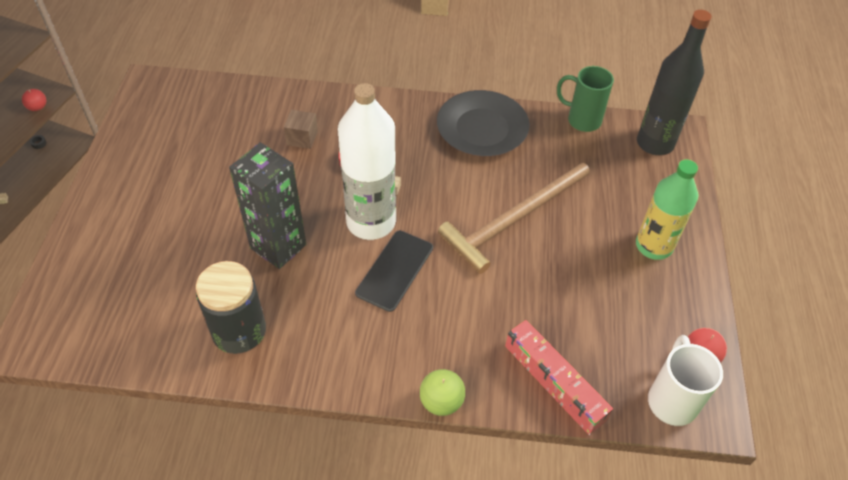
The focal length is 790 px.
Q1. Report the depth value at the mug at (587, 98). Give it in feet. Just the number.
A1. 4.9

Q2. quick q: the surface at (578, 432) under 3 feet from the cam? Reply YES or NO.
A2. NO

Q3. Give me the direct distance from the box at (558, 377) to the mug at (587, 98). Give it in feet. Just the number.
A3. 1.9

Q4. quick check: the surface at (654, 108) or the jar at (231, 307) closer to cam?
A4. jar at (231, 307)

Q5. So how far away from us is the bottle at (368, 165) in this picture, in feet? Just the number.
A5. 4.1

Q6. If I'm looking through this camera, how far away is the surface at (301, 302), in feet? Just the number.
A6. 4.3

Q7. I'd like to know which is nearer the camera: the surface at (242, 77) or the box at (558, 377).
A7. box at (558, 377)

